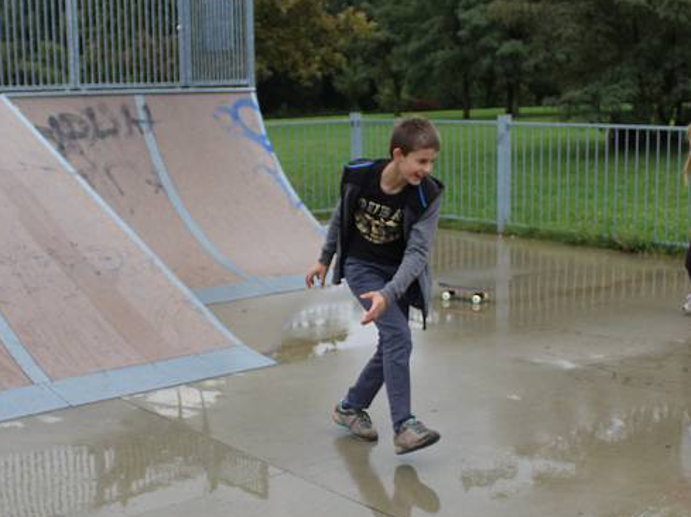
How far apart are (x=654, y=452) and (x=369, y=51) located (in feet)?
171

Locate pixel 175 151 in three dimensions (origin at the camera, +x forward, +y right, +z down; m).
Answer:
(11.22, -1.74, -1.10)

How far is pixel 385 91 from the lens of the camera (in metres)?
58.0

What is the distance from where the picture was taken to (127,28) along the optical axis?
12.3m

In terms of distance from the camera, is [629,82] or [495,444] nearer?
[495,444]

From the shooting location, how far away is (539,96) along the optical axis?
55101 mm

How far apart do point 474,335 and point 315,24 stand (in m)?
12.0

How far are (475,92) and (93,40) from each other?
4253 cm

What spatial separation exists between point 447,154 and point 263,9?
403 centimetres

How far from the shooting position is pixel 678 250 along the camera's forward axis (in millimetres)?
11058

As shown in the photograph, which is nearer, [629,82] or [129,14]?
[129,14]

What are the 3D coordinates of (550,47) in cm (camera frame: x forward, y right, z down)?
(2295, 434, -447)

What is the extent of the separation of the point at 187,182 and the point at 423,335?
3.99 m

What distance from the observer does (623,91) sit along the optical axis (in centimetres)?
2106

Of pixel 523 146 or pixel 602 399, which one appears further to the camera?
pixel 523 146

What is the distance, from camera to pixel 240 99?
12.2m

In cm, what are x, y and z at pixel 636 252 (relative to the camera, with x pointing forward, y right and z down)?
(1138, 308, -7)

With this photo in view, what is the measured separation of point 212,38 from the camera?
12609 millimetres

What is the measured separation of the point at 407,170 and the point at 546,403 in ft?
6.21

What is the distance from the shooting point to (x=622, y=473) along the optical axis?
5026 millimetres

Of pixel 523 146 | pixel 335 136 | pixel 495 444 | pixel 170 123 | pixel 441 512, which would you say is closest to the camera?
pixel 441 512

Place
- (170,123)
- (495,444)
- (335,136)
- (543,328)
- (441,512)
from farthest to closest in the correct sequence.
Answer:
(335,136) > (170,123) > (543,328) > (495,444) > (441,512)

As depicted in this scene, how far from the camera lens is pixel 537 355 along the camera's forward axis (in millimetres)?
7282
